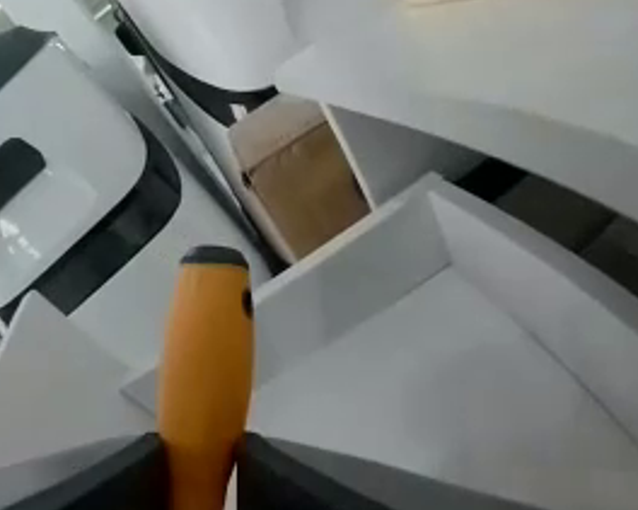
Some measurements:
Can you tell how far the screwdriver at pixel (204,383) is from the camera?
About 0.092 m

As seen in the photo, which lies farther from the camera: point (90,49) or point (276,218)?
Point (90,49)

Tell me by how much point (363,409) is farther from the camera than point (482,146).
About 0.167 m

